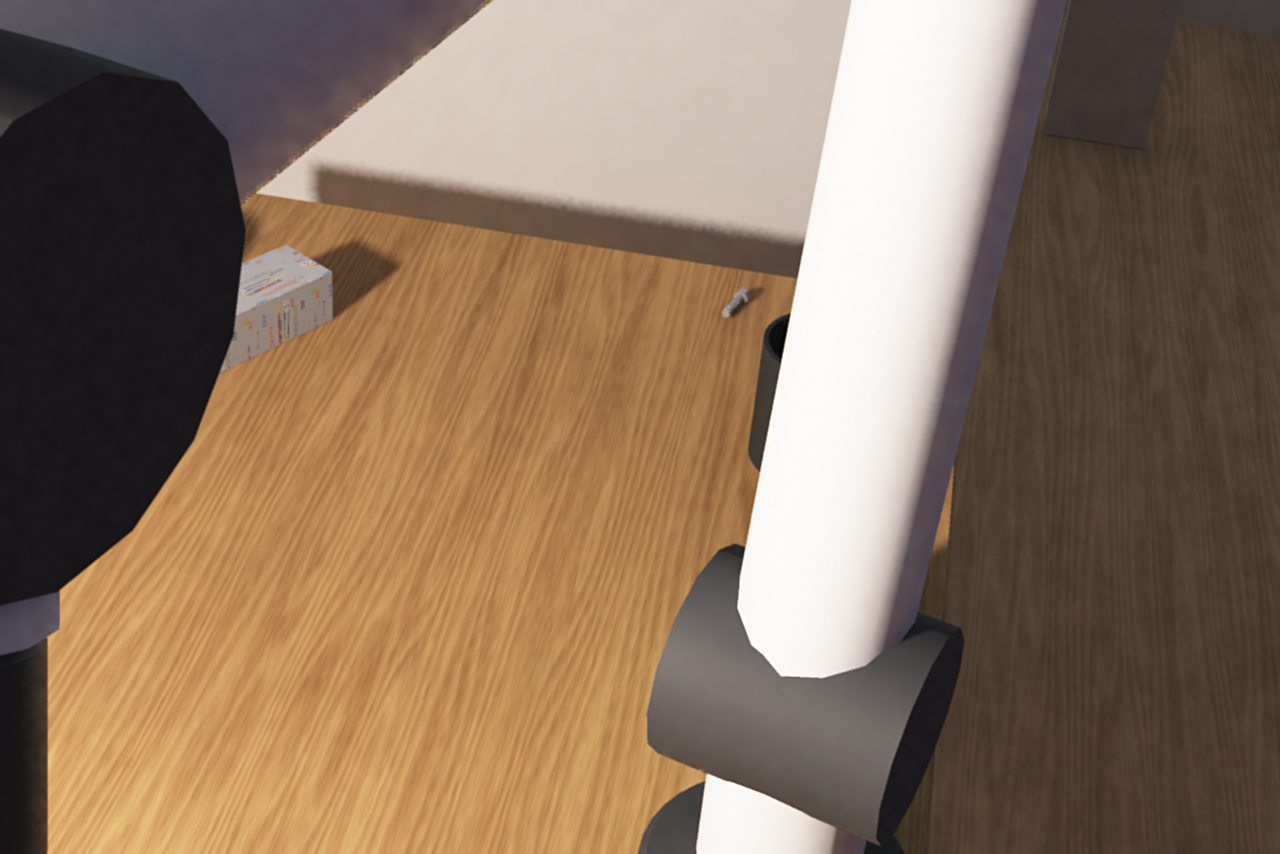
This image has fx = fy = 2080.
(1) Guess how far point column 80, row 55 is from the lens. Use a full sentence.
Solution: The image puts point column 80, row 55 at a depth of 14.3 inches.
(2) What's the camera's distance to the bolt at column 738, row 300? Use a full sentence.
Solution: Along the camera's viewing axis, the bolt at column 738, row 300 is 56.3 inches out.
(3) How far is point column 302, row 257 from me, looking through this camera? Use a full sentence.
Solution: Point column 302, row 257 appears at a camera distance of 53.8 inches.
(4) Does point column 378, row 174 fall at a range of less than 100 inches from the camera? Answer yes or no.
Solution: Yes.
(5) Is it more than 20 inches from the camera to point column 773, row 526? Answer yes or no.
Solution: Yes.
